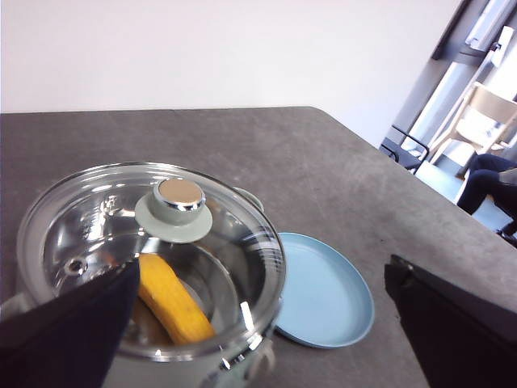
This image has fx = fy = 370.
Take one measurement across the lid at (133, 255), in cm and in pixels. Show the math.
Physical span ≈ 23.2 cm
Opposite edges: (20, 230), (280, 289)
Apparent span = sqrt((280 - 20)^2 + (289 - 230)^2) = 267 px
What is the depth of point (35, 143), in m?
0.609
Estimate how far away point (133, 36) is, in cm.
70.7
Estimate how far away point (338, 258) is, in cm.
59.4
